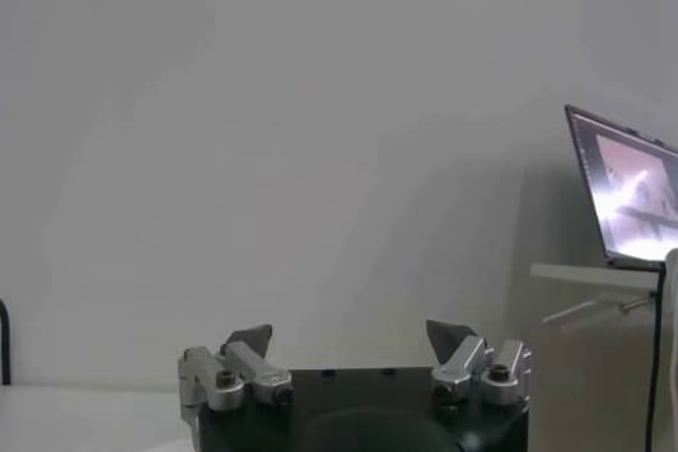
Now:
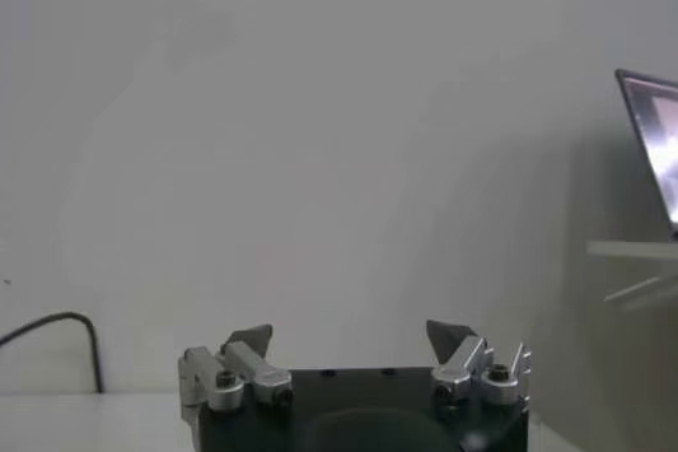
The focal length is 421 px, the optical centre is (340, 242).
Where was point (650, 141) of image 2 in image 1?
[592, 175]
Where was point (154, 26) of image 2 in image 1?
out of view
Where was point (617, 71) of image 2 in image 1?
[566, 107]
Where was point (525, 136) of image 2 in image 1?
[480, 158]
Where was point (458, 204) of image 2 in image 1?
[411, 216]
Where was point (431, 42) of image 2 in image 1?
[398, 55]
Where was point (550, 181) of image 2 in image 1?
[499, 203]
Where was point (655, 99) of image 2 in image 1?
[598, 137]
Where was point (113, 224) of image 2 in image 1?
[45, 199]
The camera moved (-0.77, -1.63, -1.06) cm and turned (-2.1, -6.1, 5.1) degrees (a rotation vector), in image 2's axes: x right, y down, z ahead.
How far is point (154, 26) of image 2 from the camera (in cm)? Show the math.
Same point in image 1: out of view, so can't triangulate
Depth ≈ 48.4 cm
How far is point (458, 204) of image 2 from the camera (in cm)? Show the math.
Same point in image 1: (411, 216)
Lens distortion: small
Without the rotation = (411, 216) rotated by (2.1, 6.1, -5.1) degrees = (455, 191)
Disparity in y = 191 - 204 = -13 px
Pixels from centre = 191 - 242 = -51 px
Depth = (focal length · move down - pixels from centre · move ahead) / disparity = (421 · (-1.63) - (-51) · (-1.06)) / (-13) = (-686.23 - 54.06) / (-13) = -740.29 / (-13) = 56.9 cm
